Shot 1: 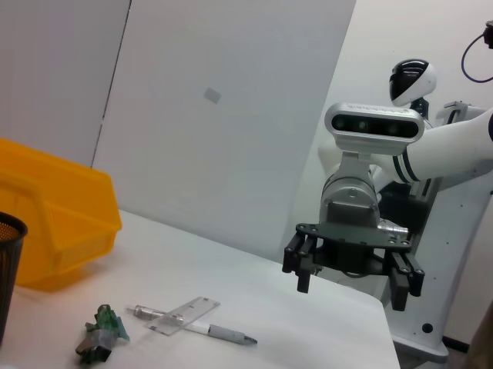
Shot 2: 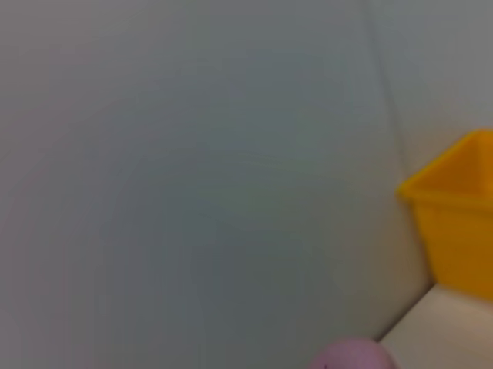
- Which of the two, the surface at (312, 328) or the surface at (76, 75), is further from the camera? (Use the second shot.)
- My answer is the surface at (312, 328).
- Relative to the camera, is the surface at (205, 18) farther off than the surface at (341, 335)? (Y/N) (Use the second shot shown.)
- N.
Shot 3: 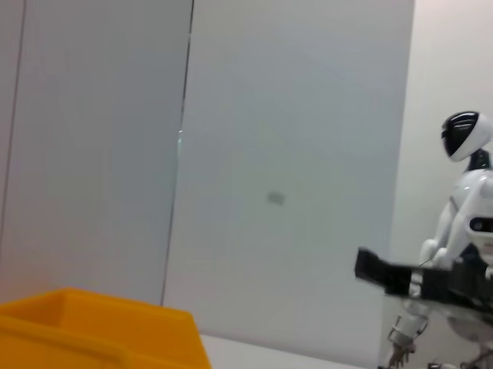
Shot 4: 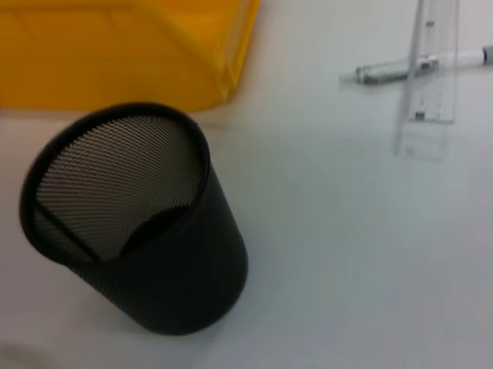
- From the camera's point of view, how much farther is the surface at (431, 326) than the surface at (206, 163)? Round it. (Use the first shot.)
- The surface at (431, 326) is 118 cm farther back.
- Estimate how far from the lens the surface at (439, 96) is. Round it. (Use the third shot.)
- The camera is 225 cm from the surface at (439, 96).
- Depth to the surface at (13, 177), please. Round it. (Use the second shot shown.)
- It's about 24 cm away.
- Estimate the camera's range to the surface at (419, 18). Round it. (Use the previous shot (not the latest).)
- 228 cm from the camera.
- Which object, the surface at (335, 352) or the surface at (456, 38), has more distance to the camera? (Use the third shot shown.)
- I'd go with the surface at (456, 38).
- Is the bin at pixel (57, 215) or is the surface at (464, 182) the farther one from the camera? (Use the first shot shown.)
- Looks like the surface at (464, 182).
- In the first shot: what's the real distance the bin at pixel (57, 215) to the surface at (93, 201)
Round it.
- Around 5 cm.
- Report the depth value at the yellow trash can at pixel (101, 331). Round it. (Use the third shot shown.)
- Its depth is about 59 cm.
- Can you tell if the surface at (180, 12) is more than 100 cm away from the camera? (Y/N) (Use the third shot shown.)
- N.
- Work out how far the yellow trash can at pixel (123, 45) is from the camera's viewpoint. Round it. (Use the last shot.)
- It's about 29 cm away.
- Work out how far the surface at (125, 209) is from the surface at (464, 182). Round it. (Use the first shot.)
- Close to 155 cm.
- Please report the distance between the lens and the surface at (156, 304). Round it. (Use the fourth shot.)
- Its depth is about 22 cm.
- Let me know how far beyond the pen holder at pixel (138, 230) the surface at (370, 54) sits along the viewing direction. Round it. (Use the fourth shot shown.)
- Something like 6 cm.
